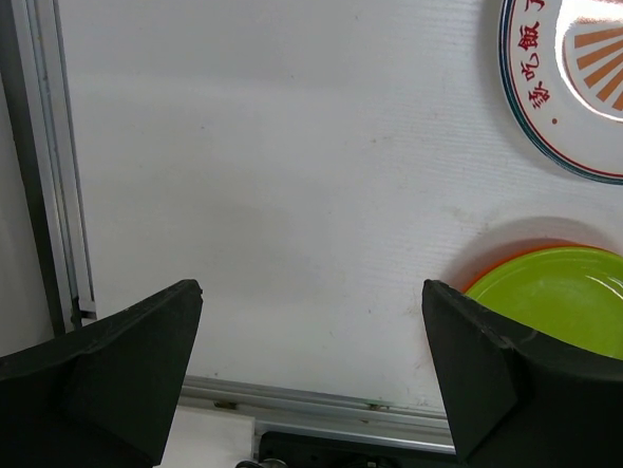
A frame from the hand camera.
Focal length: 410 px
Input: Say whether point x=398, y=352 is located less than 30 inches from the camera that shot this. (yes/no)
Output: yes
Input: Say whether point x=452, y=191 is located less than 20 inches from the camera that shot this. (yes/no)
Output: yes
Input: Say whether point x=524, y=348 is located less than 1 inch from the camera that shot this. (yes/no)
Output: no
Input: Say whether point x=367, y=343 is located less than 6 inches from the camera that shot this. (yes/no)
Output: no
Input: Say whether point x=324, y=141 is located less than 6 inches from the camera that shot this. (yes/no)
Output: no
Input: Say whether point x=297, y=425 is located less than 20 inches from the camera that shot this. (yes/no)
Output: yes
